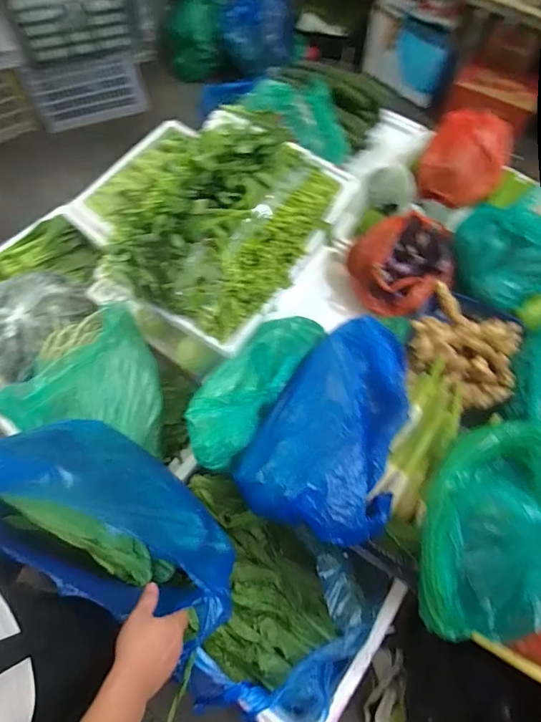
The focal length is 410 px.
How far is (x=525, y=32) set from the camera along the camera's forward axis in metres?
1.481

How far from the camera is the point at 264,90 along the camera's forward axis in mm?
1106

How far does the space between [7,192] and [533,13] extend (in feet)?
7.141

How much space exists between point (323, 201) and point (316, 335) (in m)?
0.330

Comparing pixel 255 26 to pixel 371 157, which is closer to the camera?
pixel 371 157

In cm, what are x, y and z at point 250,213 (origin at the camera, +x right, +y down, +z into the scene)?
(-4.8, -34.3, 95.9)

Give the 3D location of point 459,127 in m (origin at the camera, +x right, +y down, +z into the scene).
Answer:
(0.515, -0.635, 1.117)

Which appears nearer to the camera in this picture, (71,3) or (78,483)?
(78,483)

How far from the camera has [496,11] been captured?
1497 millimetres

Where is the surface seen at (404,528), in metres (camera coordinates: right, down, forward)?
(0.280, 0.348, 0.856)

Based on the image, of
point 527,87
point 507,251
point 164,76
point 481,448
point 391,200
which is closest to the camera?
point 481,448

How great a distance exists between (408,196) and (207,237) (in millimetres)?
621

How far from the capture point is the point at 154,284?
3.086 ft

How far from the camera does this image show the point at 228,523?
101.2 centimetres

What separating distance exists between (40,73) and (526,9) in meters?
1.866

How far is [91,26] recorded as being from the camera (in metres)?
1.587

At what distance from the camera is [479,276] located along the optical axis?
1039mm

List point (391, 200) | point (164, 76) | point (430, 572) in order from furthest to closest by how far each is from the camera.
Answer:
1. point (164, 76)
2. point (391, 200)
3. point (430, 572)

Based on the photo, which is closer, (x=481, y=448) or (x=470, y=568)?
(x=470, y=568)

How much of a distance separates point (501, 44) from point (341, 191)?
1145 mm

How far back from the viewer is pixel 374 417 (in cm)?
83.0

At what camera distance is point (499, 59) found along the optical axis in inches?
63.22

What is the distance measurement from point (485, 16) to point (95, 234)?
64.85 inches
